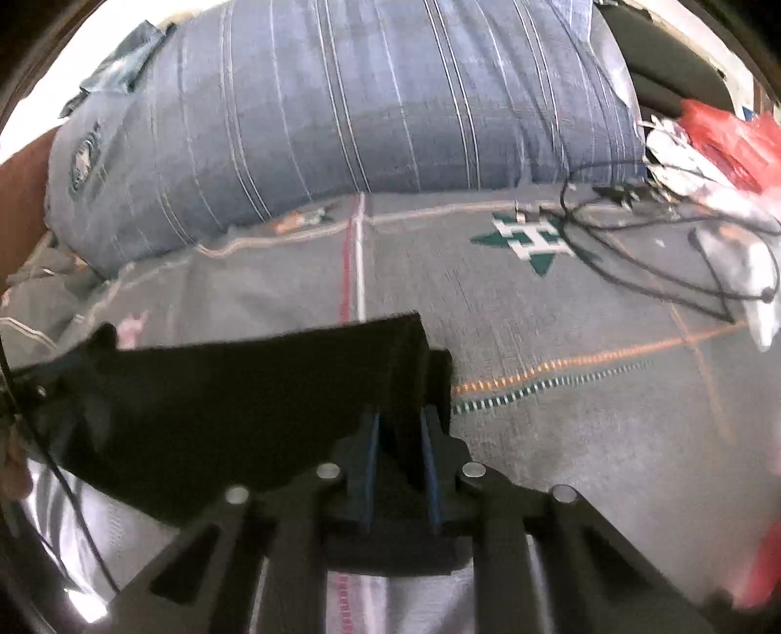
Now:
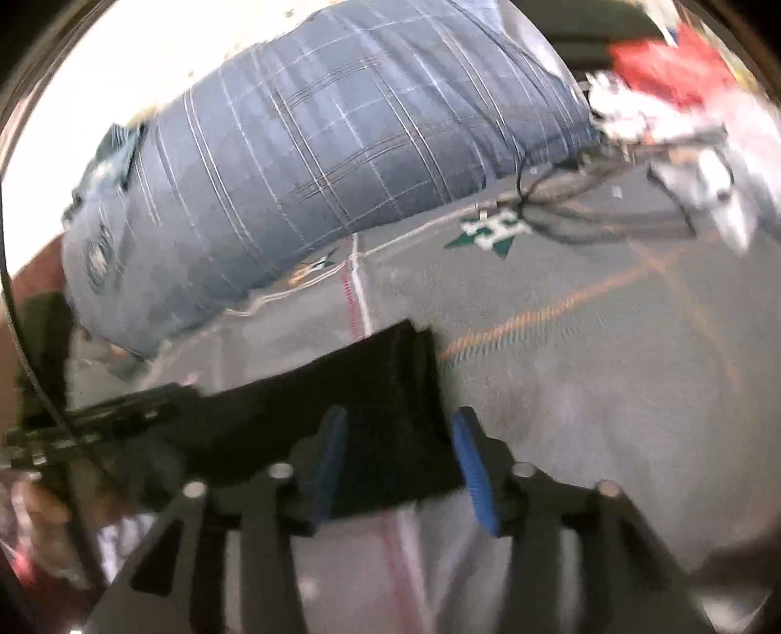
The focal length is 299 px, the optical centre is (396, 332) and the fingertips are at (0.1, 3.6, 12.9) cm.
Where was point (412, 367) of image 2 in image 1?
[415, 372]
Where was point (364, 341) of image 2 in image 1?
[359, 326]
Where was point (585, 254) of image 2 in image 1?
[626, 301]
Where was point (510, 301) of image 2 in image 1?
[538, 326]
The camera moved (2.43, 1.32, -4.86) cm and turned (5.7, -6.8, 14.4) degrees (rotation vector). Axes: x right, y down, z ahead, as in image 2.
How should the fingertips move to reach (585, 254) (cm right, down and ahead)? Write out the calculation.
Same point in image 1: (626, 301)
Lens distortion: too large to triangulate
Estimated depth ≈ 19.9 cm
Right of the camera ≈ 15.1 cm
Down from the camera ≈ -6.2 cm
Offset = (right, down, depth) - fingertips = (15.1, -6.2, 19.9) - (0.1, 3.6, 12.9) = (15.0, -9.8, 7.0) cm
Between the fingers? no
